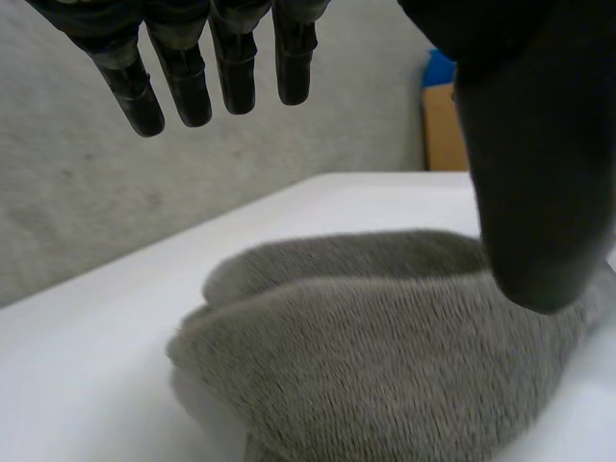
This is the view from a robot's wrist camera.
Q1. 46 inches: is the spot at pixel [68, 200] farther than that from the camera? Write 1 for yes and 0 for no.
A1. 0

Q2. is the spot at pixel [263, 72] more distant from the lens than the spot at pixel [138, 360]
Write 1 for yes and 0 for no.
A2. 1

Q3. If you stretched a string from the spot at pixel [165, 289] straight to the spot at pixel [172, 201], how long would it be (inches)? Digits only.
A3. 10.2

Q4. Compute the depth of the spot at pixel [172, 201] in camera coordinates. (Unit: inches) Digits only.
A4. 27.0

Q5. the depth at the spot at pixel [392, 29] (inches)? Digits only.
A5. 44.9

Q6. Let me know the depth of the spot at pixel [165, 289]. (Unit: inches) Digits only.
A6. 18.6

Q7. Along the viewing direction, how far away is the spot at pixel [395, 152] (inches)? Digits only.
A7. 48.3

